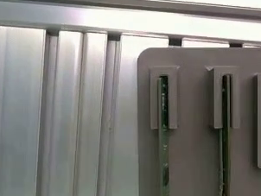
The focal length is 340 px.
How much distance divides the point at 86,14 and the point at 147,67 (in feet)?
0.176

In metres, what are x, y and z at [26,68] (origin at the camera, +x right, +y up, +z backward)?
(-0.067, 0.019, -0.233)

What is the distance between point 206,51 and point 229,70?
0.030 m

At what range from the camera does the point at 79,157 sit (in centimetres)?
22.9

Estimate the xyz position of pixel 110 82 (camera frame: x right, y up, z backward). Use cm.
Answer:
(-1.2, 1.0, -22.9)

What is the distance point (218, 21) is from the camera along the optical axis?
22.3cm

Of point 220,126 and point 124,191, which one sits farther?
point 124,191

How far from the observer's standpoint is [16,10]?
23.4 centimetres

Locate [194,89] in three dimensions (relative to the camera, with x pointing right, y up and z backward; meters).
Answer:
(0.040, 0.005, -0.214)

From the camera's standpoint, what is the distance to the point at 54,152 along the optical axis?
23.1 centimetres

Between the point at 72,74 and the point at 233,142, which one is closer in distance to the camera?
the point at 233,142

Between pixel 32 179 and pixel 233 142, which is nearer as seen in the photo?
pixel 233 142

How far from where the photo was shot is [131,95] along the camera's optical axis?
0.224 meters

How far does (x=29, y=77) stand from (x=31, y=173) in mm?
63

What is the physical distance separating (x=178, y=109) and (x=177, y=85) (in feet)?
0.080

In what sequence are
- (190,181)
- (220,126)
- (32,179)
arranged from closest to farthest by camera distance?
(220,126), (190,181), (32,179)

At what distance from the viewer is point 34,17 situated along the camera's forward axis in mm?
233

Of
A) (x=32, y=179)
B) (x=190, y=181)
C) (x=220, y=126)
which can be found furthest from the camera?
(x=32, y=179)

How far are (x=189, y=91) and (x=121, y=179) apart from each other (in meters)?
0.073

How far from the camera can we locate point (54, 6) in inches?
9.14

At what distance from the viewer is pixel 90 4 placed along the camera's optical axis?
23.2cm

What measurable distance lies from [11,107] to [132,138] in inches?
3.22

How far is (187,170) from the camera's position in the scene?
212 millimetres
